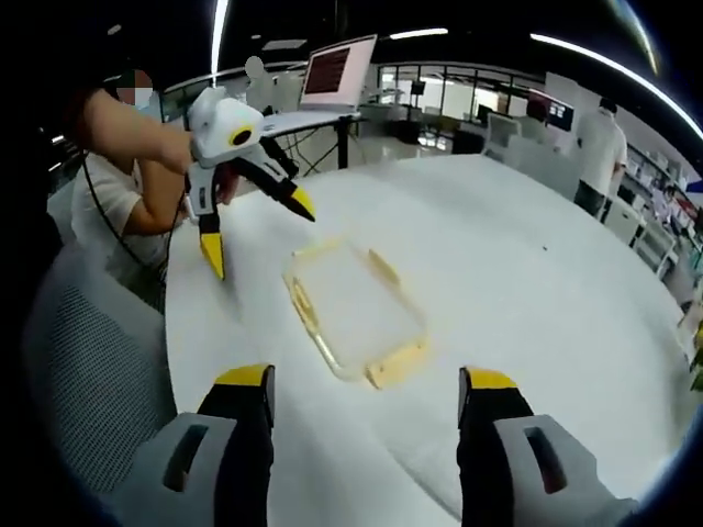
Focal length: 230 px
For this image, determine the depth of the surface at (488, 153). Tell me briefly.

Somewhere near 1.870m.

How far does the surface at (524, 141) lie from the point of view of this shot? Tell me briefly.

0.898m or so.

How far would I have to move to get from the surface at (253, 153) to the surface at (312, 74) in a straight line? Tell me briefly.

Around 0.620m.

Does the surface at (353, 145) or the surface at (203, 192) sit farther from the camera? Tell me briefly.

The surface at (353, 145) is farther.

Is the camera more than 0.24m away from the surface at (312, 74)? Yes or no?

Yes

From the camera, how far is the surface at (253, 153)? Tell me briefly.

Depth: 0.237m.

